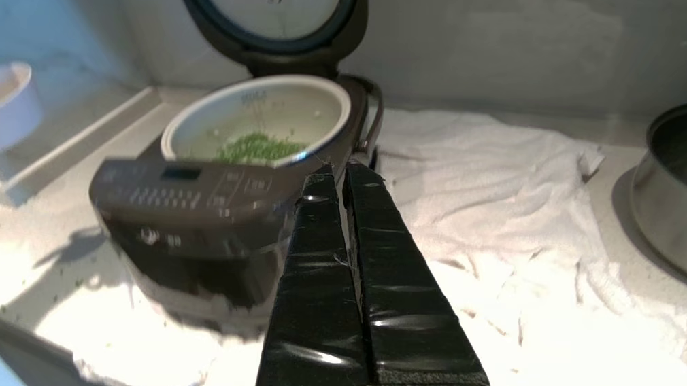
distance from camera to the surface at (577, 189) in cm? A rough figure will do. 62
Given the surface at (598, 125) and the surface at (668, 170), return the one closer to the camera. surface at (668, 170)
Depth of the surface at (49, 233) from the viewer in cm? A rough figure will do. 70
Identify whichever of the surface at (55, 265) and the surface at (99, 70) lies farther from the camera. surface at (99, 70)
is the surface at (557, 64) closer than 200 centimeters to the camera
Answer yes or no. yes
